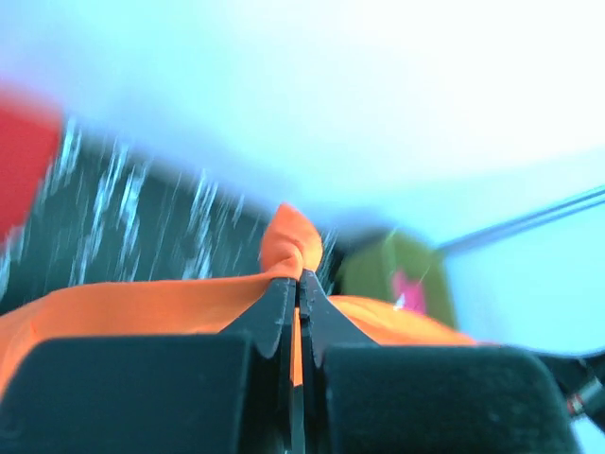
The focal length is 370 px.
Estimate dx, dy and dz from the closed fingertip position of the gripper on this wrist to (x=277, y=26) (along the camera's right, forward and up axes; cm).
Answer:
(-3.0, 29.4, 26.6)

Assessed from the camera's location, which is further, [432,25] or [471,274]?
[471,274]

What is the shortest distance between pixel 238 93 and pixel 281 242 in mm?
440

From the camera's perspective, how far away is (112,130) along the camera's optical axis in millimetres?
590

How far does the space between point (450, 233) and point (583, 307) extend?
32.4 cm

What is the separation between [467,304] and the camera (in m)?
0.944

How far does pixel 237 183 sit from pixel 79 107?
11.55 inches

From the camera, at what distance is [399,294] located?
2.933ft

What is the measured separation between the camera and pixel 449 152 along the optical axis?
2.195ft

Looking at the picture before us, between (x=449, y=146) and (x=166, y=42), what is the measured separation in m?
0.481

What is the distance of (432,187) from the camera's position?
30.24 inches

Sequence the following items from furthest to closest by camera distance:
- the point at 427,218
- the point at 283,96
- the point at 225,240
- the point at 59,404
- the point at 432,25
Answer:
the point at 427,218 > the point at 225,240 > the point at 283,96 > the point at 432,25 > the point at 59,404

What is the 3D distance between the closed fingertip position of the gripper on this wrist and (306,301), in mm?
45

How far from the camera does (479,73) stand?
0.517 metres

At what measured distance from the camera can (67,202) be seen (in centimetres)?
55.2

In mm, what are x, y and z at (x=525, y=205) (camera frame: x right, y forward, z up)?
(517, 853, 58)

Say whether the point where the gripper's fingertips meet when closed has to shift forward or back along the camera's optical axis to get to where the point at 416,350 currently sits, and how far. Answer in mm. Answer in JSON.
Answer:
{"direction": "back", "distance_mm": 116}

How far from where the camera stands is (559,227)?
2.761 ft

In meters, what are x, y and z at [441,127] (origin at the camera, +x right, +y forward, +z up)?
(0.230, 0.610, 0.172)

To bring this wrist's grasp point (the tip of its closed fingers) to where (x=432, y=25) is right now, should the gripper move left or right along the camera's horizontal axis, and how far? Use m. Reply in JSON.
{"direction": "right", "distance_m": 0.160}

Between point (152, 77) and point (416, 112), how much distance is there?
0.392 meters

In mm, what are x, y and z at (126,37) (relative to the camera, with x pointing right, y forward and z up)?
(-218, 448, 237)

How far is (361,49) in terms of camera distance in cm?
47.6

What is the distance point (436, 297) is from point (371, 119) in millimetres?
581

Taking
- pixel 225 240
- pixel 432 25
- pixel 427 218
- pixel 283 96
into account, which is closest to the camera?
pixel 432 25

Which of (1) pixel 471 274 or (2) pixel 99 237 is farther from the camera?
(1) pixel 471 274

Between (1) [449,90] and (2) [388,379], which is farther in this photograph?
(1) [449,90]
